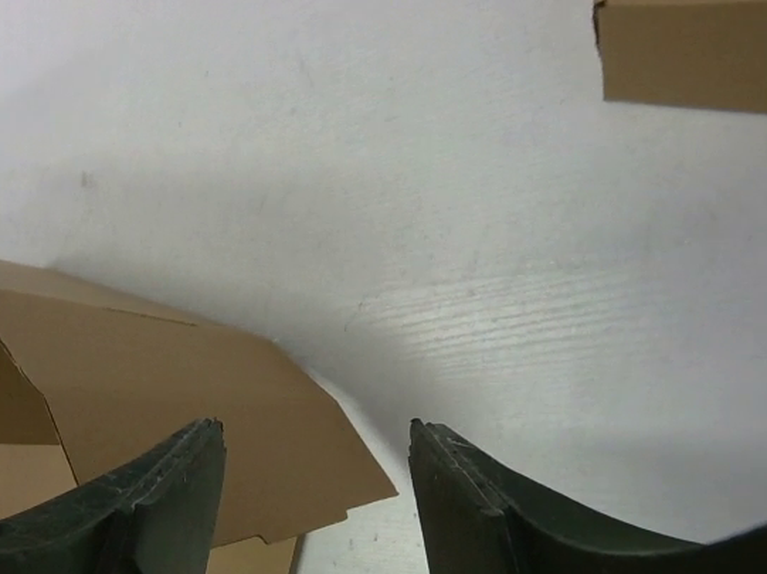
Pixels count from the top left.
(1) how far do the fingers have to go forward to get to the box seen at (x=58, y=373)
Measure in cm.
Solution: 3 cm.
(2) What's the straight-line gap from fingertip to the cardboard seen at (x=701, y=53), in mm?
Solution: 197 mm.
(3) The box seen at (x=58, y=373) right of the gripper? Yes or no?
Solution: No.
